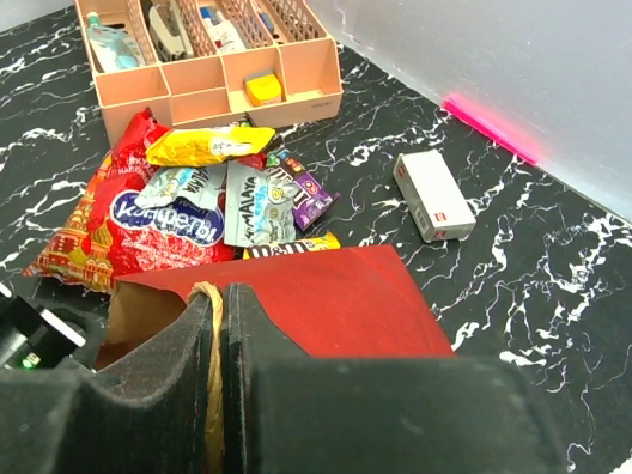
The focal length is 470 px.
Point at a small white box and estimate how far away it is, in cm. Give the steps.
Pixel: (442, 213)
Edge pixels: (408, 208), (456, 185)
Size in the image = sqrt((456 - 408)^2 + (208 - 185)^2) = 53 px
True size: about 6.2 cm
Distance from the camera = focal length * true size / size in the image = 470 * 6.2 / 53 = 55.0 cm
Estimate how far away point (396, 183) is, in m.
0.61
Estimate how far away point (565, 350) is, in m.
0.49
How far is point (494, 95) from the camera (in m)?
0.66
